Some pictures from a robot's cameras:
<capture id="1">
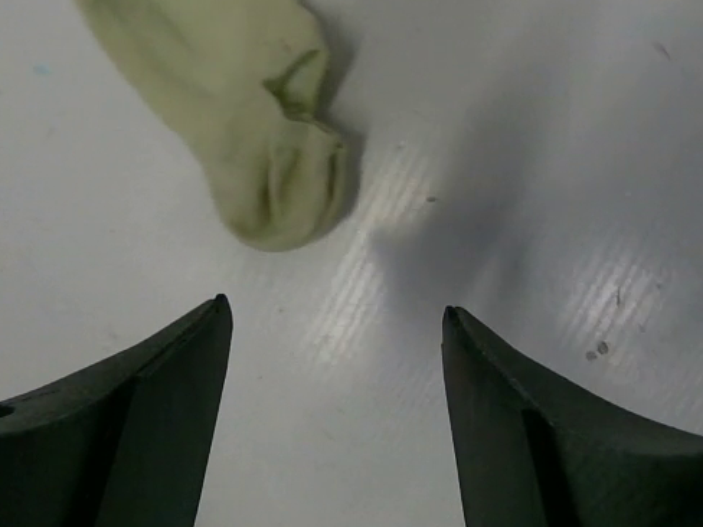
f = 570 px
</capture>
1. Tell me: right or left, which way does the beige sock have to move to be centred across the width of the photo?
Right.
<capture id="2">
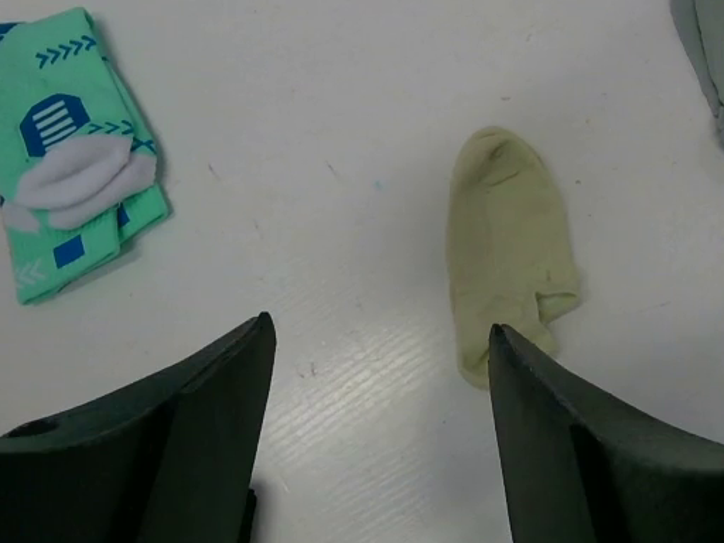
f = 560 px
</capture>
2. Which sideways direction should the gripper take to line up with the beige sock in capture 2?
Right.
